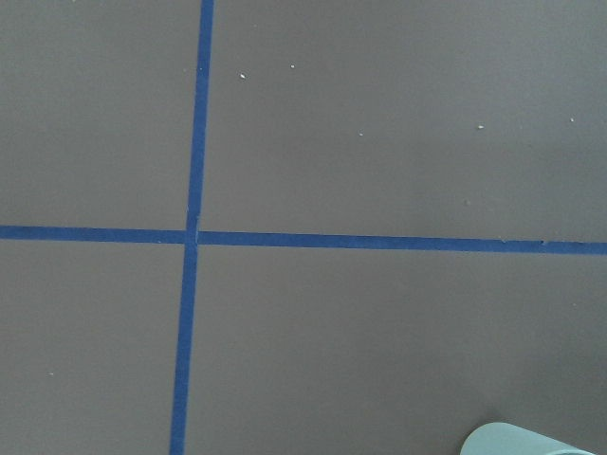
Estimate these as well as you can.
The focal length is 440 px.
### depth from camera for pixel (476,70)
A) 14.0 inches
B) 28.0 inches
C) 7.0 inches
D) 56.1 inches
A)

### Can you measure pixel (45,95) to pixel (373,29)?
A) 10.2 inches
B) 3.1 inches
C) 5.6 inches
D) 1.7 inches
A)

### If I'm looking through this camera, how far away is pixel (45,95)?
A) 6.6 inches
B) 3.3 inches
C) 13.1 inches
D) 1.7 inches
C)

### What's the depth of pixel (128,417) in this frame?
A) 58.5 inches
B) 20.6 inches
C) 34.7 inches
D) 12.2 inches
D)

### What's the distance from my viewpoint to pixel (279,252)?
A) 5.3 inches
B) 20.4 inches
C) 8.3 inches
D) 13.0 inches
D)

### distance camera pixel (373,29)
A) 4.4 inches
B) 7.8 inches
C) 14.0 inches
C)

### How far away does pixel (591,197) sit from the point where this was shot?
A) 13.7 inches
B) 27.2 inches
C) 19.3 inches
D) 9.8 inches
A)

